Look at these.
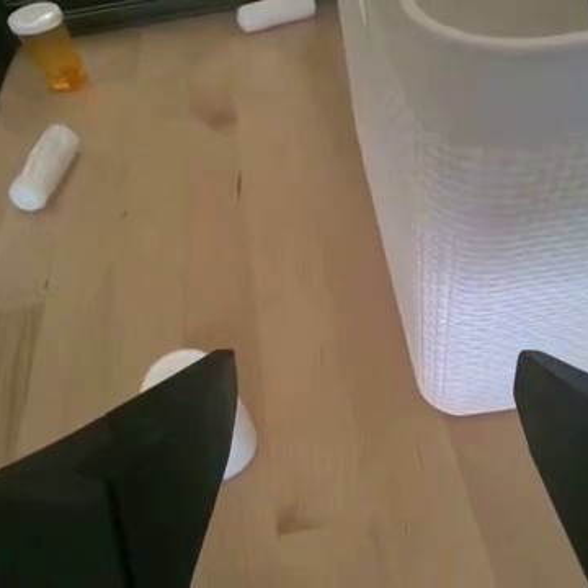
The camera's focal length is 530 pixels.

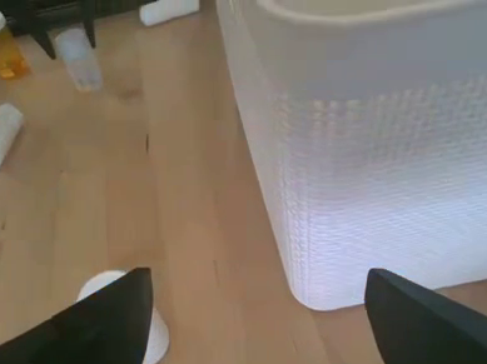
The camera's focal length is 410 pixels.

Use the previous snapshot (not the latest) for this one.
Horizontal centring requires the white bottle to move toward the right.
